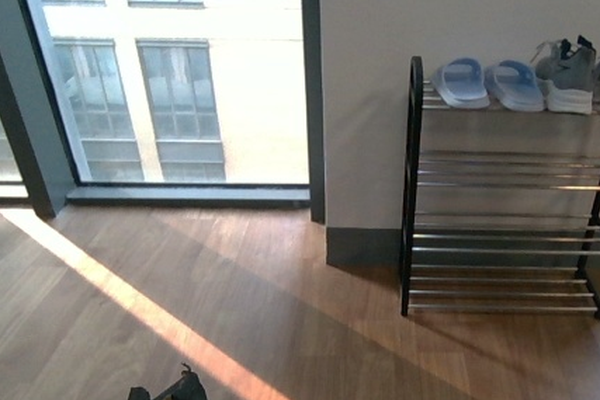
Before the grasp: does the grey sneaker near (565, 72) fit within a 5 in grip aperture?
Yes.
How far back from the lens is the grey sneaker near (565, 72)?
1.030 m.
